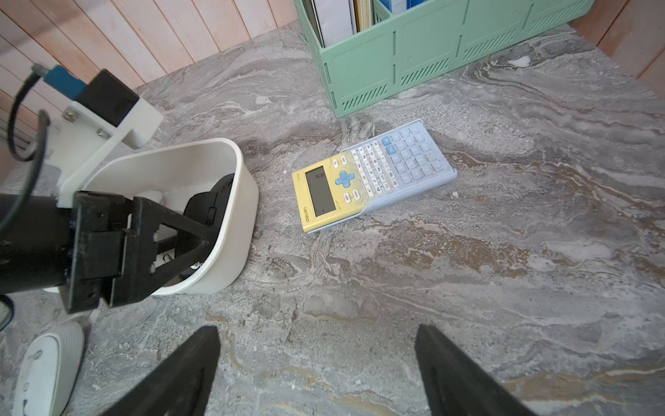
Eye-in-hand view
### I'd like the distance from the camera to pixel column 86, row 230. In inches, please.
5.8 inches or so.

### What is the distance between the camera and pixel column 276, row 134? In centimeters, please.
I'd estimate 35.4 centimeters.

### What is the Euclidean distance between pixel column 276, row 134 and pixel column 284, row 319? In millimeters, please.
Roughly 243 millimeters.

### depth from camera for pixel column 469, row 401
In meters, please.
0.064 meters or so.

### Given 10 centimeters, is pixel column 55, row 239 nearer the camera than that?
nope

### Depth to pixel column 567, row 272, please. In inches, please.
7.3 inches or so.

